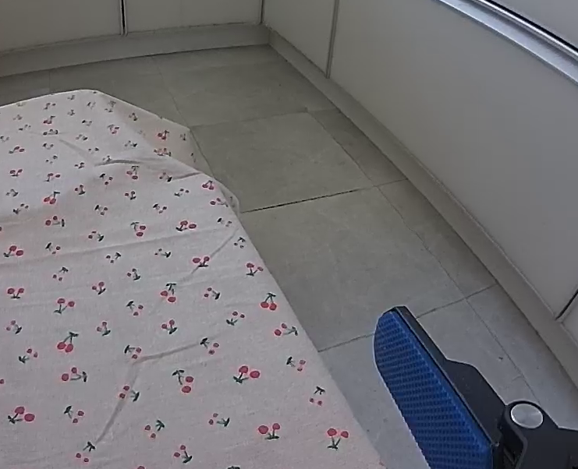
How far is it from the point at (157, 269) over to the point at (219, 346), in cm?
around 9 cm
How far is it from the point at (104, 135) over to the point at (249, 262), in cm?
around 23 cm
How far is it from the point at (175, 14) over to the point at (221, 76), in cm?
around 22 cm
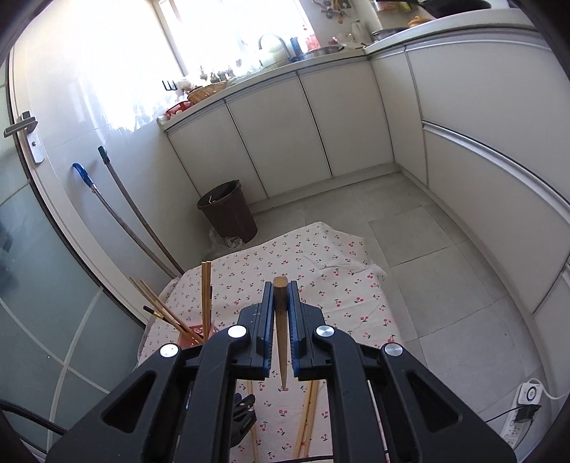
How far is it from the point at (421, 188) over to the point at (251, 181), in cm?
around 96 cm
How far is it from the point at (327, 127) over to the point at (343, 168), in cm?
around 26 cm
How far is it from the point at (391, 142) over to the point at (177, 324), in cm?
around 130 cm
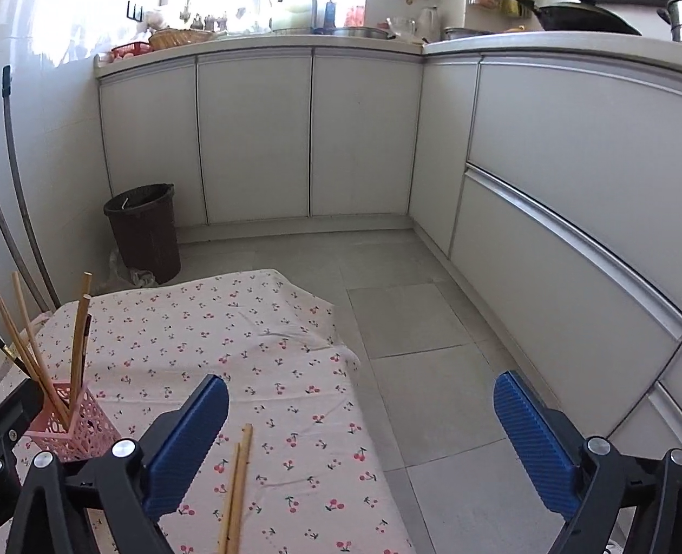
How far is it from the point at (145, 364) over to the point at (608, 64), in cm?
around 86 cm
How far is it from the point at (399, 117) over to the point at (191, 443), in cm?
around 124 cm
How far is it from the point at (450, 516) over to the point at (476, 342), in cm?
around 49 cm
